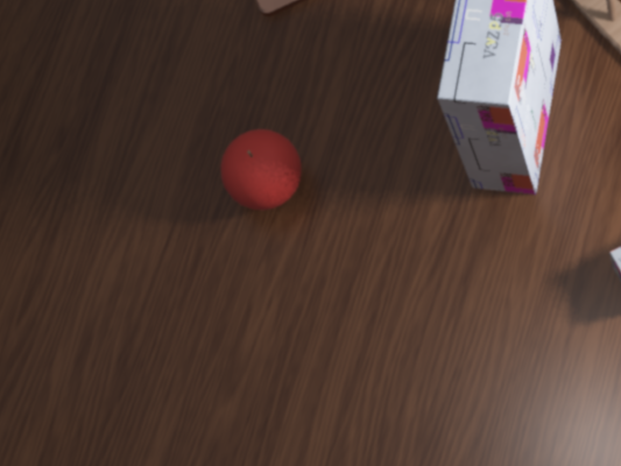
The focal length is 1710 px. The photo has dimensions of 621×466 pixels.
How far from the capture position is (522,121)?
54.37 inches

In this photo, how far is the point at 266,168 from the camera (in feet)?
4.896

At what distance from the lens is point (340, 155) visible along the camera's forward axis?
1.550 meters

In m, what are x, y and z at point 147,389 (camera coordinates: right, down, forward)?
(-0.144, 0.139, 1.518)

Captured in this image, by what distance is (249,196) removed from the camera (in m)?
1.502

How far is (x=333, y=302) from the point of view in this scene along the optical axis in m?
1.505

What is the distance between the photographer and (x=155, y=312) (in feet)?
5.054

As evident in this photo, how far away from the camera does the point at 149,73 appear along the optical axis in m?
1.622

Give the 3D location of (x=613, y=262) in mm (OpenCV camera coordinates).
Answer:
(255, 25, 1434)

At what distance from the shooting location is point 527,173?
144.7 cm

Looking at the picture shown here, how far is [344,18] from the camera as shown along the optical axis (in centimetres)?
159.5
